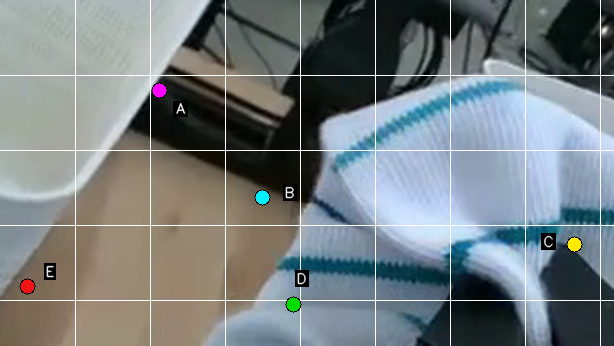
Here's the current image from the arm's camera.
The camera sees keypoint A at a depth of 66.4 cm.
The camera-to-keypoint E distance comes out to 48.4 cm.
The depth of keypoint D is 11.0 cm.
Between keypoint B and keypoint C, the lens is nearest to keypoint C.
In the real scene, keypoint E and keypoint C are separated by 43.7 cm, point to point.
